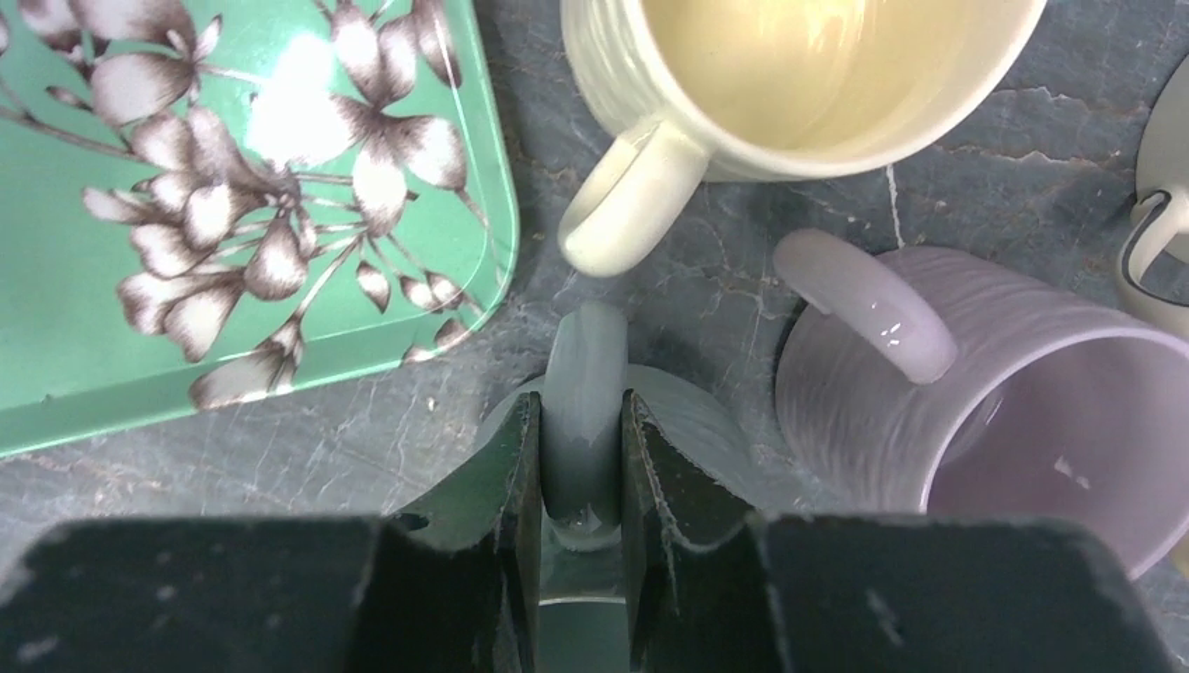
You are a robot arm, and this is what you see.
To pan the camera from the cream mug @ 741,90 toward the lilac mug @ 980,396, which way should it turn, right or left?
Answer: Right
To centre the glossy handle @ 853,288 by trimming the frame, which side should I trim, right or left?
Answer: Left
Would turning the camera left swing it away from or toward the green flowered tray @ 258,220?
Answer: Toward
